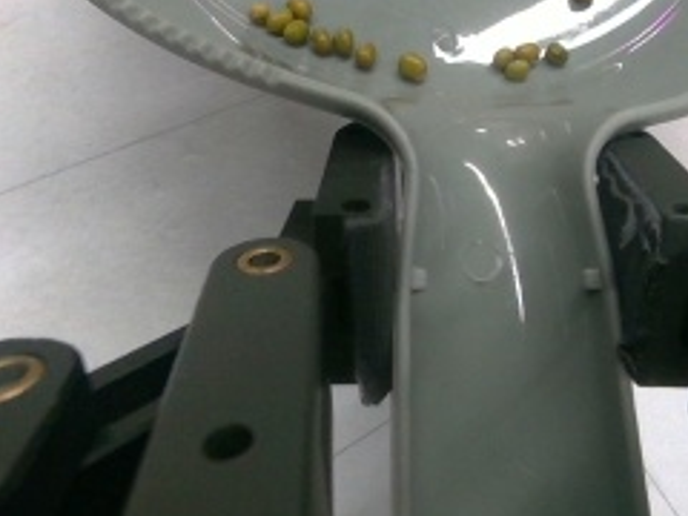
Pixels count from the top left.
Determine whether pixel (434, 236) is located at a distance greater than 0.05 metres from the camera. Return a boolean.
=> True
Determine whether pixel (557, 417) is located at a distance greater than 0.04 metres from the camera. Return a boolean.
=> True
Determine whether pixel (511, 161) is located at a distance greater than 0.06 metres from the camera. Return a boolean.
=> True
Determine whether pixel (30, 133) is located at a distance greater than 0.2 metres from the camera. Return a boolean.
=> False
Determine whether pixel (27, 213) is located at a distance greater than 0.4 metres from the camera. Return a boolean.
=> False
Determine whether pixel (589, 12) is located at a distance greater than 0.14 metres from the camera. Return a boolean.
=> False
